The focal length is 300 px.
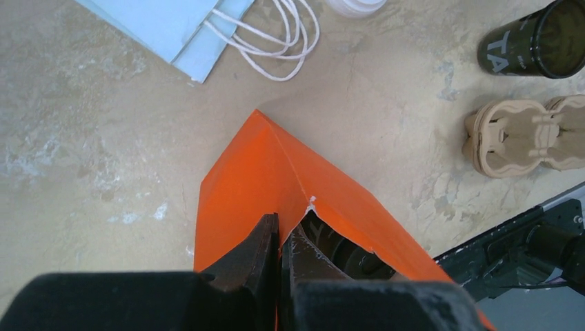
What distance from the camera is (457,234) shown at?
1.591 feet

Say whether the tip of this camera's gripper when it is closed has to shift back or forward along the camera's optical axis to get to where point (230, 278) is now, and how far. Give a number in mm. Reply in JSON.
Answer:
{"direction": "back", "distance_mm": 76}

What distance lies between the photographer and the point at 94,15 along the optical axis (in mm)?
311

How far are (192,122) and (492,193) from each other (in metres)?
0.479

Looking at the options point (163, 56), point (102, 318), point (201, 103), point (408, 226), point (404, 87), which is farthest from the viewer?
point (408, 226)

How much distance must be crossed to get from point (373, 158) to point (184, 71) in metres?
0.270

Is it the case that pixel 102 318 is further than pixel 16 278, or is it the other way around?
pixel 16 278

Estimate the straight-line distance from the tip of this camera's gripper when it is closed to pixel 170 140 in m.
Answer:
0.258

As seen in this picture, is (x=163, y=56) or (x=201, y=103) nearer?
(x=163, y=56)

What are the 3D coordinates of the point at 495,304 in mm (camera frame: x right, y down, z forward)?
(358, 245, 527)

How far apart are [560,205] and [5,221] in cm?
81.6

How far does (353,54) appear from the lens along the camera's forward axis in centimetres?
38.5

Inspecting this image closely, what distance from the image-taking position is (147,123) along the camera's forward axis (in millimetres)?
344

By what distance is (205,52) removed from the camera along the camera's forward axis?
1.102 ft

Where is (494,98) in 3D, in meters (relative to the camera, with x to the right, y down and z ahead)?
(0.303, -0.107, 0.449)

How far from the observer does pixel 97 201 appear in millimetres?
349

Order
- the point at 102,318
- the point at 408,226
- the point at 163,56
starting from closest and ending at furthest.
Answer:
1. the point at 102,318
2. the point at 163,56
3. the point at 408,226

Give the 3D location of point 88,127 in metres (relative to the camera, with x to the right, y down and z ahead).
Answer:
(-0.235, -0.046, 0.331)

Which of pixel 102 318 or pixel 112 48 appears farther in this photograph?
pixel 112 48

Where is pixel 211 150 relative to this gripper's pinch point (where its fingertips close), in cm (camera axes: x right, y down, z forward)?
(-9.8, -4.7, 22.0)

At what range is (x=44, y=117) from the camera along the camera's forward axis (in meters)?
0.320

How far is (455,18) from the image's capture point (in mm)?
408

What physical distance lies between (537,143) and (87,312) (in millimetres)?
524

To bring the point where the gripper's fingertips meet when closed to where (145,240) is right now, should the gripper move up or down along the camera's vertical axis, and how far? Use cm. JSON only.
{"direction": "down", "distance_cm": 6.6}

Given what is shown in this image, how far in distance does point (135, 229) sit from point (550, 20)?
58.6 cm

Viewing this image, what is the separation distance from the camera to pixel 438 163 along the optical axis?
449 mm

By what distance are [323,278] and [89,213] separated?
0.376 meters
